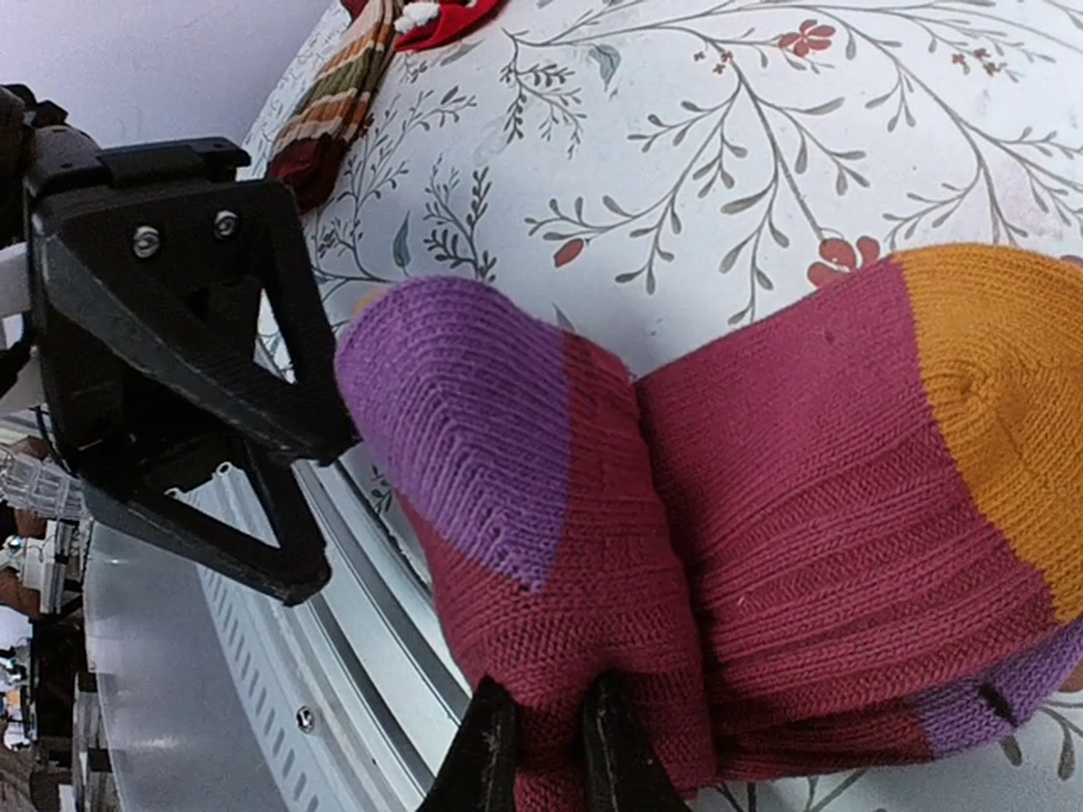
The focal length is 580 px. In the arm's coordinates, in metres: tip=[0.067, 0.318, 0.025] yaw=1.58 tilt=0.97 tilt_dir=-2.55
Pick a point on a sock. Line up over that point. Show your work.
Sock: at (498, 422)
Where the gripper would land: (551, 697)
Error right in the image ≈ 0.008 m, ignoring height (the point only appears left of the landing spot because of the viewpoint)
Error up in the image ≈ 0.045 m
Image right, in the arm's axes = (cos(yaw), sin(yaw)) = (cos(1.58), sin(1.58)) = (-0.009, 1.000)
Image up, in the arm's axes = (-sin(yaw), cos(yaw)) = (-1.000, -0.009)
Move = error right * image right + error up * image up = 0.008 * (-0.009, 1.000) + 0.045 * (-1.000, -0.009) = (-0.045, 0.008) m
Goal = tip + move = (0.067, 0.318) + (-0.045, 0.008) = (0.022, 0.326) m
Distance to move = sqrt((-0.045)^2 + 0.008^2) = 0.046 m
Lined up to begin with (within 0.02 m)? 0.046 >= 0.02, so no
